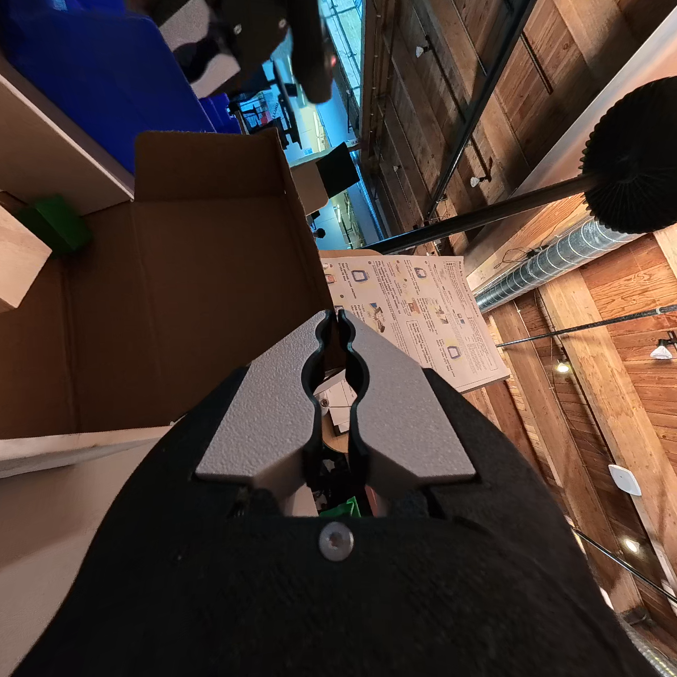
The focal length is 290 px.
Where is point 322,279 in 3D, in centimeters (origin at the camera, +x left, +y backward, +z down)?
(0.9, -16.9, -3.5)

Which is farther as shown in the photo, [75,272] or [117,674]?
[75,272]

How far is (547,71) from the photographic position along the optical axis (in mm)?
2698

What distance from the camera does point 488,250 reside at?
3.494m

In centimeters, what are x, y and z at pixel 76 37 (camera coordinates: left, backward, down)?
(16.8, -18.4, -19.4)

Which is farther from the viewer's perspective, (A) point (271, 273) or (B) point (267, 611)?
(A) point (271, 273)

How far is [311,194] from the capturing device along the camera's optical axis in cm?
191.9

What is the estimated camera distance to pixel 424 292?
1.935 feet

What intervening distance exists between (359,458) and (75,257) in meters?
0.214

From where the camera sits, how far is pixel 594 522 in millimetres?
3870

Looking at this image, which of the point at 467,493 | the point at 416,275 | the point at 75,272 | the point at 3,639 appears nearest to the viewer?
the point at 467,493

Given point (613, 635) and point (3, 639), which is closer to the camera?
point (613, 635)

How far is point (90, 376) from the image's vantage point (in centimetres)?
16.0

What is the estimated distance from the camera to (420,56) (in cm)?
458.5

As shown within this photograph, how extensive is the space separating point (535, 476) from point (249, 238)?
0.620ft

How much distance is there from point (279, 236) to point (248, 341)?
0.248 ft

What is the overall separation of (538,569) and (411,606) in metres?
0.024

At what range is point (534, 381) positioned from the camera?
4175 millimetres

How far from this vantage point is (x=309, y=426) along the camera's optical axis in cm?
7.5

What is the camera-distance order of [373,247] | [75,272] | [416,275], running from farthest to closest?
[373,247] → [416,275] → [75,272]

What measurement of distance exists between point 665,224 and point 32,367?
137.4 cm

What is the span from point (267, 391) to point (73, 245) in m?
0.167

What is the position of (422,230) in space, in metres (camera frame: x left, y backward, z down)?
(-0.253, -0.881, -0.328)
